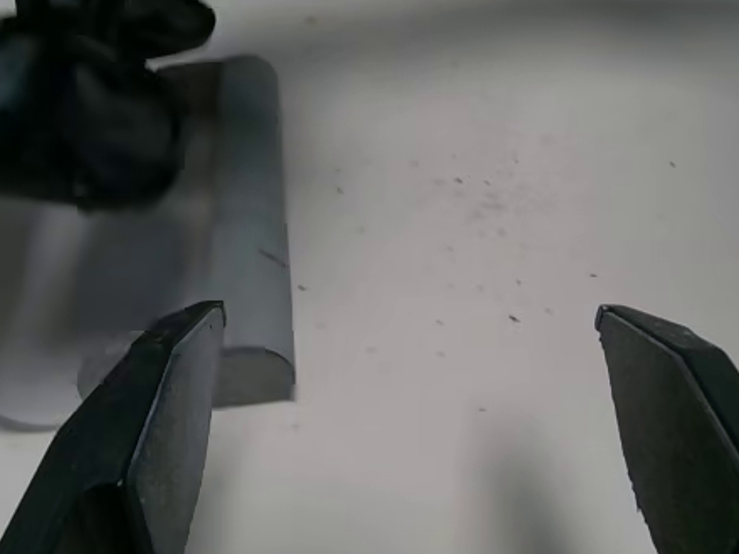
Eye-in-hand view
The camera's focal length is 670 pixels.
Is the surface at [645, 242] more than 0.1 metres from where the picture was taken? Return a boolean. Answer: true
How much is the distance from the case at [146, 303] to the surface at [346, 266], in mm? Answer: 63 millimetres
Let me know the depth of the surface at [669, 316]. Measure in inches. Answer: 7.5 inches
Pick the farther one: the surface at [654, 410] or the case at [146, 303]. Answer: the case at [146, 303]
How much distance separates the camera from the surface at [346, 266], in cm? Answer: 21.2 centimetres
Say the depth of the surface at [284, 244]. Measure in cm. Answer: 19.9 centimetres
